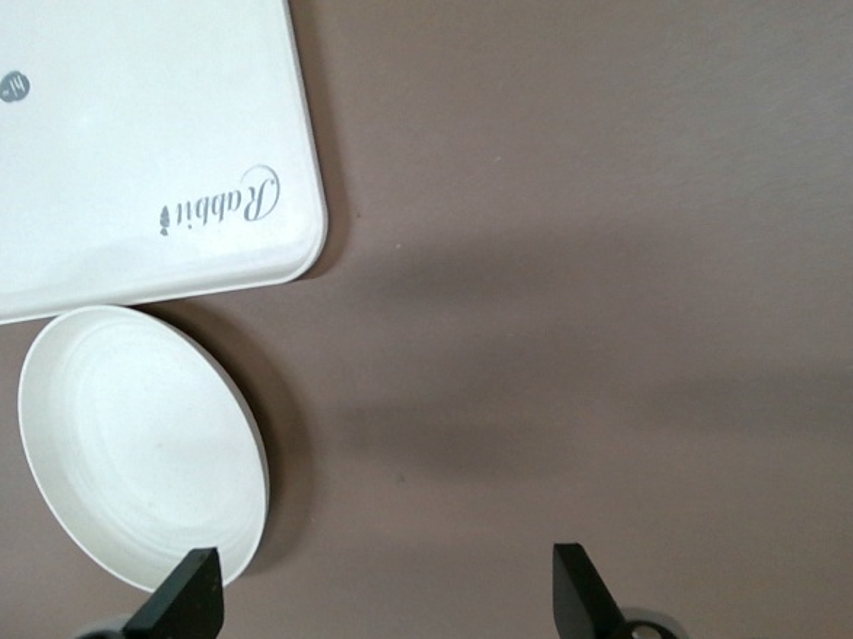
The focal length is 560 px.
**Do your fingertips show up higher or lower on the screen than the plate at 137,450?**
The fingertips are lower in the image.

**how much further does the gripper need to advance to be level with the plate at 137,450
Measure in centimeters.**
Close to 21.9 cm.

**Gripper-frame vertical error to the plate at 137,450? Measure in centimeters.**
You'd move 3.4 cm down.

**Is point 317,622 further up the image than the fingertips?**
No.

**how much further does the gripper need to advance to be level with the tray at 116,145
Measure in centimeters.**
Close to 17.5 cm.

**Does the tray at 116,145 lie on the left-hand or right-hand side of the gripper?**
My answer: left.

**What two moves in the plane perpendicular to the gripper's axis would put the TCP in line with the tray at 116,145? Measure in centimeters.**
Shift 16.3 cm left and 15.8 cm up.

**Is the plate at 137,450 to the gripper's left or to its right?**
From what I can see, left.

